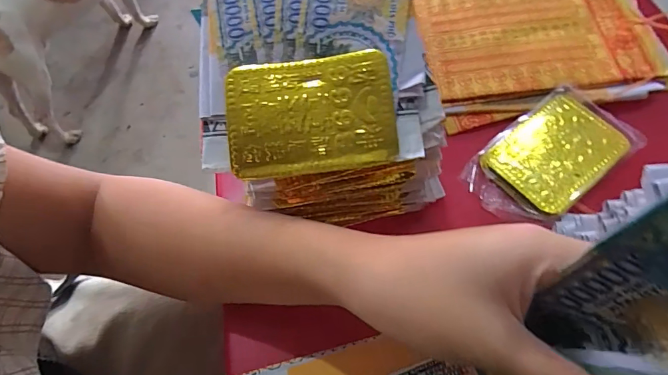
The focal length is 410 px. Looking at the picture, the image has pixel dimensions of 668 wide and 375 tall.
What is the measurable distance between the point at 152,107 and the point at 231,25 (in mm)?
911

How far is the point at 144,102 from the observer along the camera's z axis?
3.481 ft

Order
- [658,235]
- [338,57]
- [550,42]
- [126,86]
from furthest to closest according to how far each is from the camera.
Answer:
[126,86] → [550,42] → [338,57] → [658,235]

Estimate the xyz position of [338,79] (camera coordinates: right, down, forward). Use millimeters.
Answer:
(3, -61, 235)

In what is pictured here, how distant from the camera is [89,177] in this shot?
28.8cm

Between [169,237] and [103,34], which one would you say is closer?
[169,237]

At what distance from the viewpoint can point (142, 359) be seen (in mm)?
349

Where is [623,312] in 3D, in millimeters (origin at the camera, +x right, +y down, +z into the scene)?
(107, 47, 153)

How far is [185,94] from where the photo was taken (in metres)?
1.056

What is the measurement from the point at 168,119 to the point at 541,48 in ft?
2.970

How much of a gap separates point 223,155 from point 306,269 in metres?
0.081

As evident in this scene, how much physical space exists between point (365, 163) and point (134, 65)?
1136 millimetres

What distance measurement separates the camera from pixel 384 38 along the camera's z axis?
9.18 inches

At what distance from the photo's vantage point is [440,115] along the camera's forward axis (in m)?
0.232

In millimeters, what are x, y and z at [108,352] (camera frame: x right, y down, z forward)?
(-190, 138, 348)

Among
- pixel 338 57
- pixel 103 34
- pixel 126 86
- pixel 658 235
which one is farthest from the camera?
pixel 103 34

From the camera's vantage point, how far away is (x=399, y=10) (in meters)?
0.237

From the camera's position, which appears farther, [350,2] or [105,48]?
[105,48]

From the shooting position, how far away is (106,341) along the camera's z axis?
0.350 meters

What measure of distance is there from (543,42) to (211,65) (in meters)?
0.289

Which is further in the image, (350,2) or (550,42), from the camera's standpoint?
(550,42)

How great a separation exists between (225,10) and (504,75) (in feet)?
0.772

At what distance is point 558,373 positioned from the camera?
152 mm
